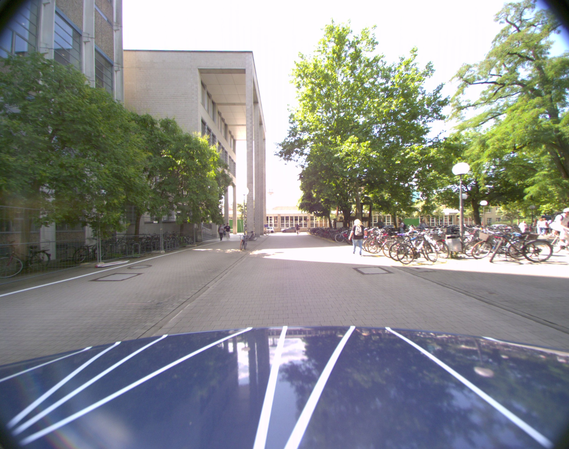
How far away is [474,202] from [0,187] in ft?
142

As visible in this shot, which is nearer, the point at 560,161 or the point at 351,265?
the point at 351,265

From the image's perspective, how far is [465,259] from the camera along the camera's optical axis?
747 cm

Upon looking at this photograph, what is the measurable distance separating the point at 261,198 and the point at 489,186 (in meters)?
33.2

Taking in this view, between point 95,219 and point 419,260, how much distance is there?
12687 millimetres

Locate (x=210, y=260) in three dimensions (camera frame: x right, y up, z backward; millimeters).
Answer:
(-3601, -1594, -9530)

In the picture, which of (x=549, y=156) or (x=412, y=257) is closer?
(x=412, y=257)

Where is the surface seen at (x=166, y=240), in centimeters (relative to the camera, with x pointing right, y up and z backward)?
(-759, -85, -1274)

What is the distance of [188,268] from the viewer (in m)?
7.85

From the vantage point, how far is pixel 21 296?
4736mm

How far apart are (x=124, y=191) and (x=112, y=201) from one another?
79cm

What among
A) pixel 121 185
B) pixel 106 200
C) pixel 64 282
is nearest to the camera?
pixel 64 282

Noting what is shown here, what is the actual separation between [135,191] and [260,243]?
10.9 meters

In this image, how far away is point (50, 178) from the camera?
549 cm

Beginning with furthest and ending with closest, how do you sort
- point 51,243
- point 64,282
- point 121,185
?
point 51,243, point 121,185, point 64,282

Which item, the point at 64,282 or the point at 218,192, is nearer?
the point at 64,282

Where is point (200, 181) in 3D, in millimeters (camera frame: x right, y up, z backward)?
(-4992, 2640, -11696)

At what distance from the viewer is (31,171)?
5259 millimetres

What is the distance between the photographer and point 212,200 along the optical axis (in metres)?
11.3

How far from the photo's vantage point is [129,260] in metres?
9.26

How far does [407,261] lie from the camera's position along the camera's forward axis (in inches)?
313

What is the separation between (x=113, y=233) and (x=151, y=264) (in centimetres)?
213

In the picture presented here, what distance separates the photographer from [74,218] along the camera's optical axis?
6.13 meters
